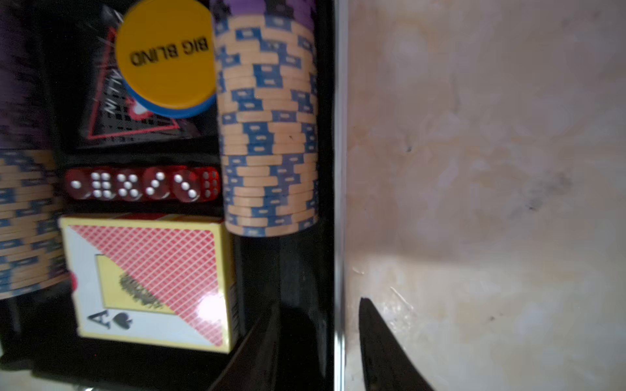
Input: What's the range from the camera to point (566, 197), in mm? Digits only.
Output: 104
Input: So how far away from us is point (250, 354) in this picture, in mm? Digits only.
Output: 68
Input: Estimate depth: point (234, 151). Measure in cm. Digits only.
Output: 7.7
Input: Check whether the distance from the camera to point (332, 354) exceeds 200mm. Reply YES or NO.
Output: NO
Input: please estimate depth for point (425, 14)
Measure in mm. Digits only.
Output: 102
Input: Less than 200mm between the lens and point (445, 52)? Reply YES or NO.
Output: YES
